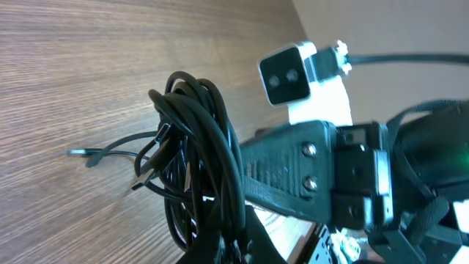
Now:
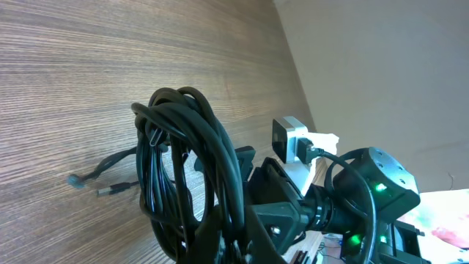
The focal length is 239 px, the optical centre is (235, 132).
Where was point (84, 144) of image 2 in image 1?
[40, 125]
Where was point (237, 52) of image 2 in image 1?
[228, 11]
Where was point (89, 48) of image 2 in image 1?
[33, 12]
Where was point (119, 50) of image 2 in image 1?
[75, 14]
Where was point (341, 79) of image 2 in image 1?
[354, 32]
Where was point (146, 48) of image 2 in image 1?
[112, 10]
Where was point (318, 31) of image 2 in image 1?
out of view
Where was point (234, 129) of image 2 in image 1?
[230, 97]
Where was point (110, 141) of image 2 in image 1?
[73, 120]
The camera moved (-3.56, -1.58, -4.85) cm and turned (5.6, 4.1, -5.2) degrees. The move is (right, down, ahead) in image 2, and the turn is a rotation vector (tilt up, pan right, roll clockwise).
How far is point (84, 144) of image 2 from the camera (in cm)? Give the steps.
Same point in image 1: (40, 125)
Lens distortion: small
With the camera's turn undone = (40, 125) rotated by (-5.6, -4.1, 5.2) degrees = (11, 129)
Shift in x = 11 - 84 = -73 px
Pixels from centre = 11 - 235 = -224 px
Depth = (focal length · move right - pixels from centre · move ahead) / shift = (239 · (-3.56) - (-224) · (-4.85)) / (-73) = (-850.84 - 1086.4) / (-73) = -1937.24 / (-73) = 26.5 cm
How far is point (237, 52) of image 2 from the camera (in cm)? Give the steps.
Same point in image 1: (228, 11)
Lens distortion: small
With the camera's turn undone = (228, 11) rotated by (-5.6, -4.1, 5.2) degrees = (221, 38)
Shift in x = 221 - 237 = -16 px
Pixels from centre = 221 - 235 = -14 px
Depth = (focal length · move right - pixels from centre · move ahead) / shift = (239 · (-3.56) - (-14) · (-4.85)) / (-16) = (-850.84 - 67.9) / (-16) = -918.74 / (-16) = 57.4 cm
